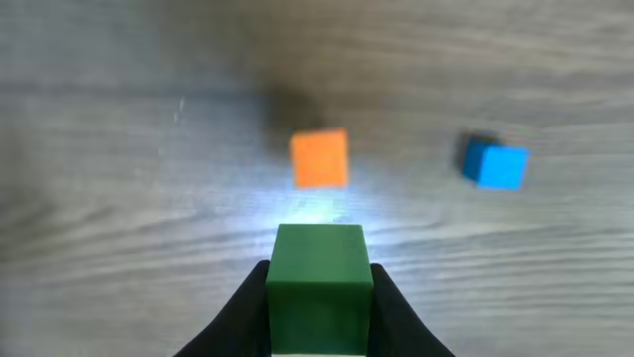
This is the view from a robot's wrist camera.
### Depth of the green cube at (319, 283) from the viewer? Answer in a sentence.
Along the camera's viewing axis, the green cube at (319, 283) is 8.0 centimeters out.

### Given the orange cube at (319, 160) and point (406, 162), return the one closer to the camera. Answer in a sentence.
Between the orange cube at (319, 160) and point (406, 162), the one that comes first in depth is the orange cube at (319, 160).

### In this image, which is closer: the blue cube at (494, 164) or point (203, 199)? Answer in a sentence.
For the blue cube at (494, 164) versus point (203, 199), closer to the camera is the blue cube at (494, 164).

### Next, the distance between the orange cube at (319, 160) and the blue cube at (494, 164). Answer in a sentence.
The estimated distance from the blue cube at (494, 164) to the orange cube at (319, 160) is 11.8 centimeters.

